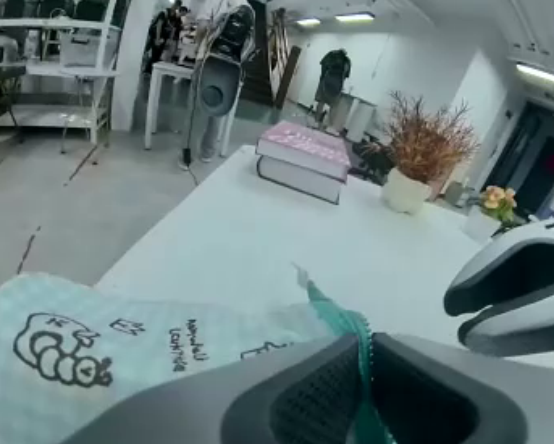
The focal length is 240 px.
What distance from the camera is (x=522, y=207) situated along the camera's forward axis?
321.8 centimetres

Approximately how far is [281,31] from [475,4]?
4181 mm

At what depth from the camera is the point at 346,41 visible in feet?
13.435

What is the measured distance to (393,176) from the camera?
480 millimetres

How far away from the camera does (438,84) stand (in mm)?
2551

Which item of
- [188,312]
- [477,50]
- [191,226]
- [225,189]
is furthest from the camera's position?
[477,50]

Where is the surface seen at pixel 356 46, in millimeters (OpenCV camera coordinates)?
(1292, -3411, 3887)

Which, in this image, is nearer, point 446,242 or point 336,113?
point 446,242

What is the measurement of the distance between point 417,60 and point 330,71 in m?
1.357

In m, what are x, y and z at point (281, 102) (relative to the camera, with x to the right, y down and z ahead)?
(0.001, -2.329, 4.585)

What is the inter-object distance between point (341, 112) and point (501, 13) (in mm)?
2869

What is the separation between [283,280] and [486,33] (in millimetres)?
3961

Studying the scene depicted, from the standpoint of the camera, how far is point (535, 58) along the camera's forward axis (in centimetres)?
168.5

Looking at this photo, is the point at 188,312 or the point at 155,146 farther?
the point at 155,146

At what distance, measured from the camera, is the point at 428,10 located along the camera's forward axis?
2.379 m

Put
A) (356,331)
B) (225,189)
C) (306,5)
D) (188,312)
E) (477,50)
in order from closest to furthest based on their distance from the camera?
(356,331) → (188,312) → (225,189) → (477,50) → (306,5)

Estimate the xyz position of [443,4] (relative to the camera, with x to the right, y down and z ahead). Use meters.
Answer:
(1.972, -3.047, 2.078)

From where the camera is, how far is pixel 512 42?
187.0 cm

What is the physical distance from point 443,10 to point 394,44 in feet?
3.234

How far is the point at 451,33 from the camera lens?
2.261 metres

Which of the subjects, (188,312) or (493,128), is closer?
(188,312)

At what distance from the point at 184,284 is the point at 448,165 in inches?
18.80

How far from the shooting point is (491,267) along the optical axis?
0.381 ft
